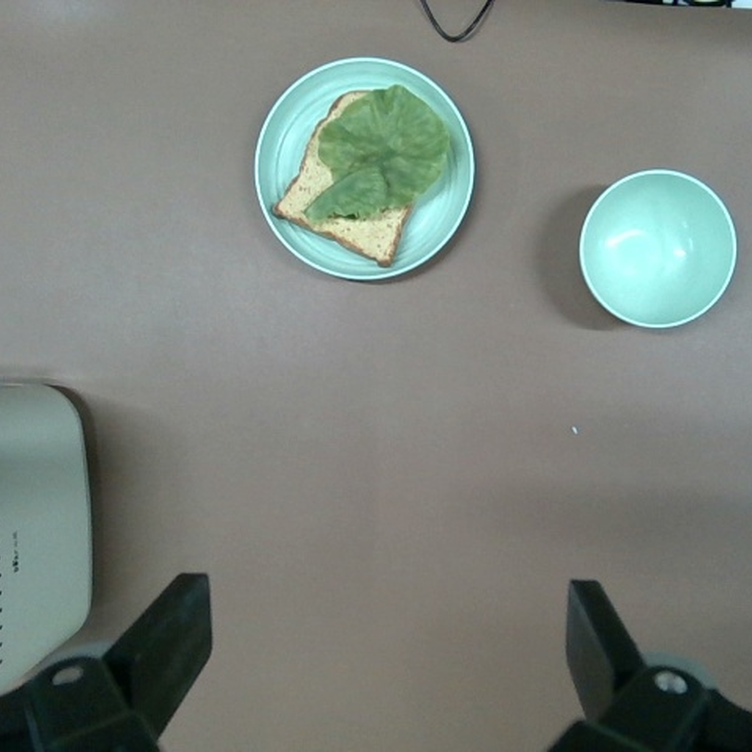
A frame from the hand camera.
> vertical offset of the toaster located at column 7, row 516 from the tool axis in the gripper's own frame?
6.7 cm down
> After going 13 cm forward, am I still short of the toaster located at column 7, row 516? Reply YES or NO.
YES
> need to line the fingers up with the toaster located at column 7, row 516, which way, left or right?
left
